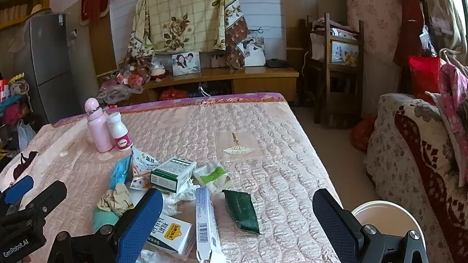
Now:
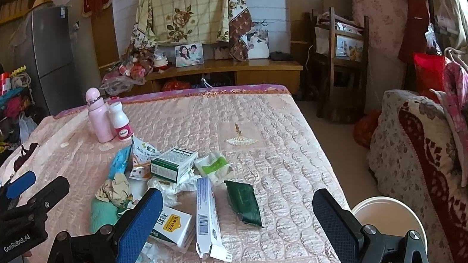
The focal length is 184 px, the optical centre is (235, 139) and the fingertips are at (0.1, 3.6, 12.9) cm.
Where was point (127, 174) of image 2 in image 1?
[128, 185]
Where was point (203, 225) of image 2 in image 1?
[202, 233]
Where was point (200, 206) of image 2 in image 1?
[199, 215]
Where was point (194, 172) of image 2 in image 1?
[192, 182]
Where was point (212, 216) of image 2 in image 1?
[212, 225]
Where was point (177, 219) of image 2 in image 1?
[177, 228]
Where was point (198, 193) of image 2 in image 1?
[197, 202]
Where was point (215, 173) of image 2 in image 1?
[213, 182]
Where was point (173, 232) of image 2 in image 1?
[174, 240]
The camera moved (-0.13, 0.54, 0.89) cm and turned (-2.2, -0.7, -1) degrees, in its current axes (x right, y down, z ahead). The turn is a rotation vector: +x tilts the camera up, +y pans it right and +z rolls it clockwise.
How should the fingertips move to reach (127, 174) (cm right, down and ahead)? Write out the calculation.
Match in image 1: (128, 185)
Lens distortion: too large to triangulate
Depth ≈ 29.5 cm
Right of the camera ≈ -20.0 cm
Down from the camera ≈ 6.7 cm
From the fingertips = (right, down, depth) - fingertips = (-20.0, 6.7, 29.5) - (0.1, 3.6, 12.9) = (-20.1, 3.1, 16.6) cm
Would closing now pinch that exact spot? no
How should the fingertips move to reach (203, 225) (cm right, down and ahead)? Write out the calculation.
Match in image 1: (202, 233)
Lens distortion: too large to triangulate
Depth ≈ 20.2 cm
Right of the camera ≈ -3.9 cm
Down from the camera ≈ 10.4 cm
From the fingertips = (right, down, depth) - fingertips = (-3.9, 10.4, 20.2) - (0.1, 3.6, 12.9) = (-4.0, 6.8, 7.3) cm
Would closing now pinch that exact spot? no
